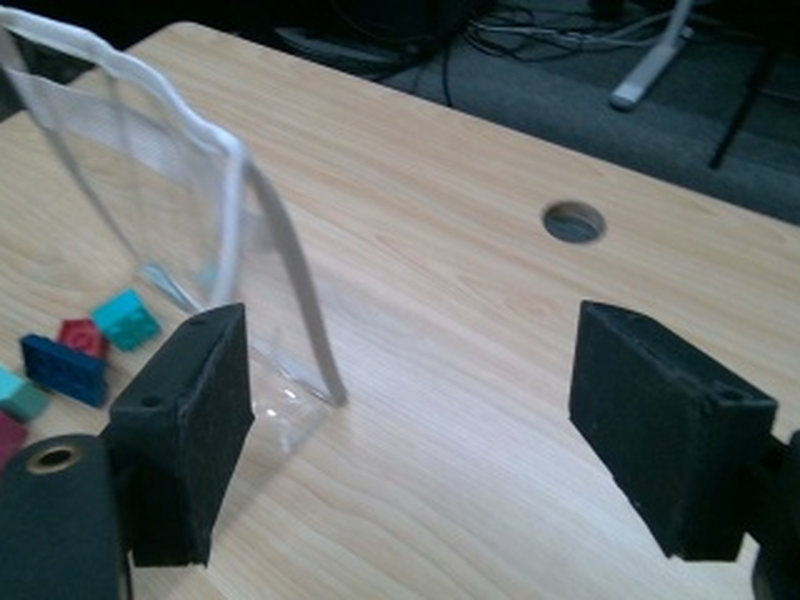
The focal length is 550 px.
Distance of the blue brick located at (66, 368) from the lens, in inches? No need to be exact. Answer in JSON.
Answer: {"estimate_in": 14}
